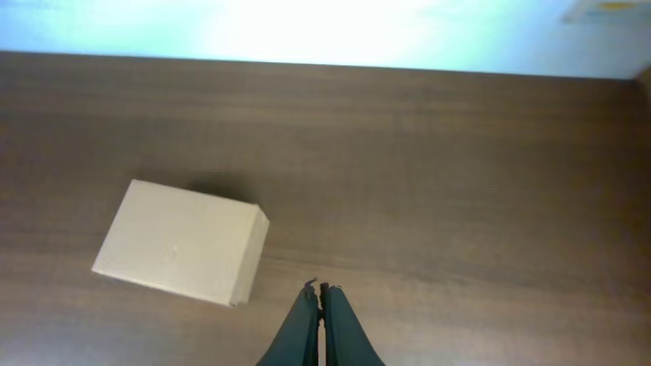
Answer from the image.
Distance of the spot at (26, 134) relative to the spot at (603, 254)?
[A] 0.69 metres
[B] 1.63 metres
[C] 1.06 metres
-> C
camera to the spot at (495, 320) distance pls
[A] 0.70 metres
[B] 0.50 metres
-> B
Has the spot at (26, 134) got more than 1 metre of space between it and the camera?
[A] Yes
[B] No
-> B
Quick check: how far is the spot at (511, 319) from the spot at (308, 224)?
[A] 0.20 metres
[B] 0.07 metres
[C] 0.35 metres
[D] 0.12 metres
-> C
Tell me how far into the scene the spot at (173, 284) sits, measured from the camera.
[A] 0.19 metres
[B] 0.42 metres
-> B
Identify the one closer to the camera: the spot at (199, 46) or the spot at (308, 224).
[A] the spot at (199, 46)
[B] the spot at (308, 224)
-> B
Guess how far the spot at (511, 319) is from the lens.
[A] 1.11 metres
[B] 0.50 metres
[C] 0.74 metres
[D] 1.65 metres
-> B
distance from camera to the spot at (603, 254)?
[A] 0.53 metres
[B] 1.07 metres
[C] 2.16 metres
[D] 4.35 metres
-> A
